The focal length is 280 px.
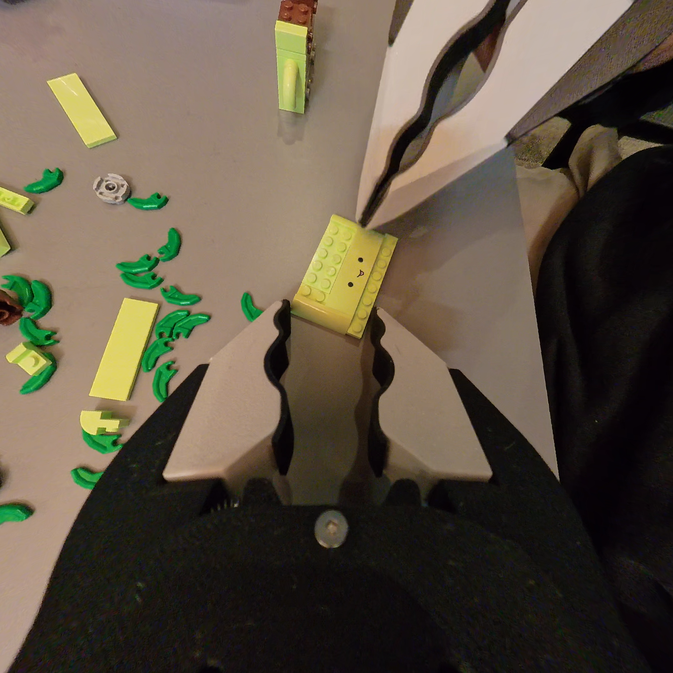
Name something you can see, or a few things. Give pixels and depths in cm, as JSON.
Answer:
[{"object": "brown-and-lime sub-build", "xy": [294, 54], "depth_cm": 15.2}, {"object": "grey table", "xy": [218, 145], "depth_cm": 16.9}]

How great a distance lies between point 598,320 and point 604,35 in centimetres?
12.8

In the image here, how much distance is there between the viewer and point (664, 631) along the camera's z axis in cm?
12.7

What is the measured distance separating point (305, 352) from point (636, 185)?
0.801ft

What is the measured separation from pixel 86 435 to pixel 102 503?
0.093m

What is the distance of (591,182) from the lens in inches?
8.69

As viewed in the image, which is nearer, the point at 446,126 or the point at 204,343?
the point at 446,126

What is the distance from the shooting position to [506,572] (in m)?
0.045

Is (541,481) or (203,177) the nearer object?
(541,481)

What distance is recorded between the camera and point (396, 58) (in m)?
0.107

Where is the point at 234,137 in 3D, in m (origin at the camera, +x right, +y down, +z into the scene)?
(-0.062, -0.122, 0.172)

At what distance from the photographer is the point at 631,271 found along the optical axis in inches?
6.18

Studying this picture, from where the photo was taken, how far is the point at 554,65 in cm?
9.2

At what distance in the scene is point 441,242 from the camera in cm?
17.5

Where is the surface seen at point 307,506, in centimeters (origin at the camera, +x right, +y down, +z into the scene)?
(-0.6, 3.2, 5.3)

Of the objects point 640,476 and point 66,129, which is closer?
point 640,476

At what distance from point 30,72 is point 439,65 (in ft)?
0.752

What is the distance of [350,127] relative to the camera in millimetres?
185
